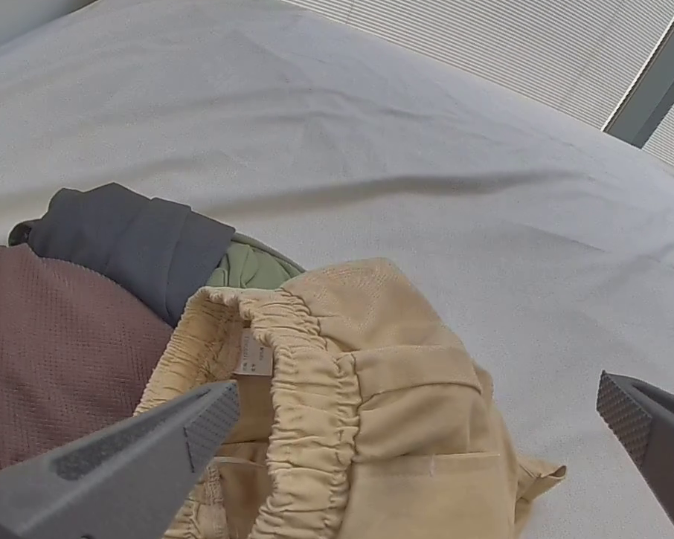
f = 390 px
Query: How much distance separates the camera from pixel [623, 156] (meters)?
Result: 0.916 meters
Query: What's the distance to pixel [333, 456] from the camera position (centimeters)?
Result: 12.0 centimeters
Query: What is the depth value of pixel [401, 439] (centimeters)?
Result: 12.9 centimeters
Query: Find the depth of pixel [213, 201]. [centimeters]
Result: 35.8 centimeters
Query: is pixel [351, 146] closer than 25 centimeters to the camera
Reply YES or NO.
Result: NO
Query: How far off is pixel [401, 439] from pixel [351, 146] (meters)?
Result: 0.423 meters
